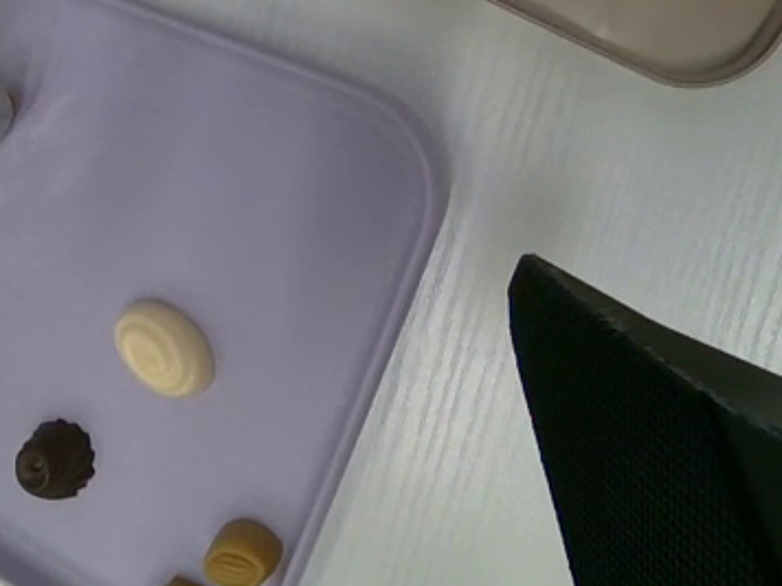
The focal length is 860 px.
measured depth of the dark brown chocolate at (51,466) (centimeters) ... 31
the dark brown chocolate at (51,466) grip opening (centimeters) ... 3
